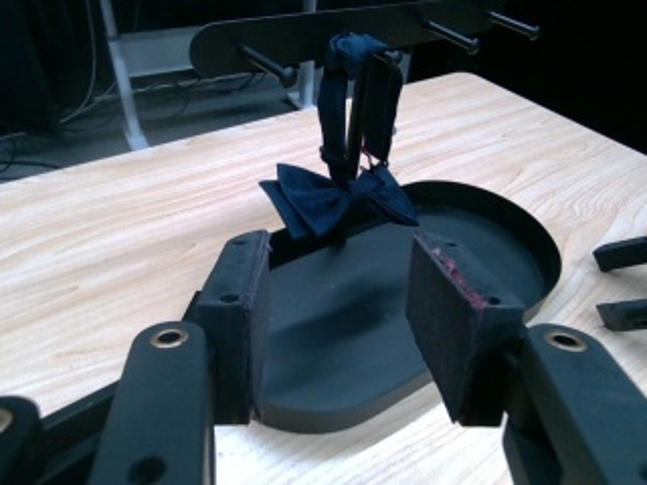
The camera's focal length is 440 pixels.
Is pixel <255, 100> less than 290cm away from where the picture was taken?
yes
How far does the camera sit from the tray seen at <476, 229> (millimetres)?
415mm
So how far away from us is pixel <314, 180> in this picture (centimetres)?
27.6cm
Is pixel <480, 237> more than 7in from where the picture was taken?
yes
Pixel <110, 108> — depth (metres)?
1.880m
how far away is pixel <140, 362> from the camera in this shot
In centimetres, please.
6.0cm
